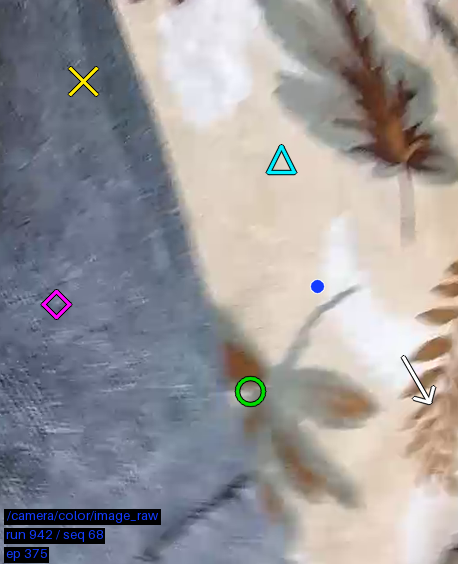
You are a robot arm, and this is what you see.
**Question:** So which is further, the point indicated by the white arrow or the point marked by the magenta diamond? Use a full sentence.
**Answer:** Between the point marked by the magenta diamond and the point indicated by the white arrow, the one that lies farther from the camera is the point indicated by the white arrow.

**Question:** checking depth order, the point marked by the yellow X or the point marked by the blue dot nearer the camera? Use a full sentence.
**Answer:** Comparing how far the point marked by the yellow X and the point marked by the blue dot are from the camera, the nearer is the point marked by the yellow X.

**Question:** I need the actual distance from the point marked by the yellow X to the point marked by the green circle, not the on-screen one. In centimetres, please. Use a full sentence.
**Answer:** The straight-line distance between the point marked by the yellow X and the point marked by the green circle is 11.9 cm.

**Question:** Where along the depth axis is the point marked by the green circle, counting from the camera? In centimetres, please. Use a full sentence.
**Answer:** From the viewpoint of this photo, the point marked by the green circle is 18.9 cm away.

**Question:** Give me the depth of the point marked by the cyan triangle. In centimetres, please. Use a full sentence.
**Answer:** The estimated depth of the point marked by the cyan triangle from the camera is 20.5 cm.

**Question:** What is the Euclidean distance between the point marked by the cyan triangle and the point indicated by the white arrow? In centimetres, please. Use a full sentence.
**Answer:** distance from the point marked by the cyan triangle to the point indicated by the white arrow is roughly 17.8 cm

